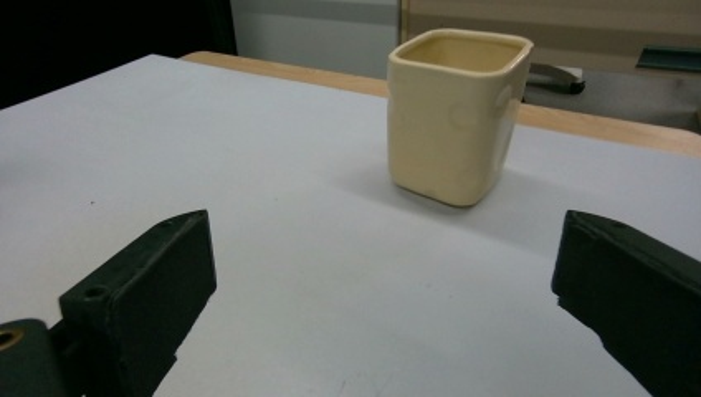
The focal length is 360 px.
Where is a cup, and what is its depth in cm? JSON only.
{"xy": [457, 114], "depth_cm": 22.9}
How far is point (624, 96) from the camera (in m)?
1.69
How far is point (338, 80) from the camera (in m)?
0.55
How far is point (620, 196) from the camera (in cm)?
28.2
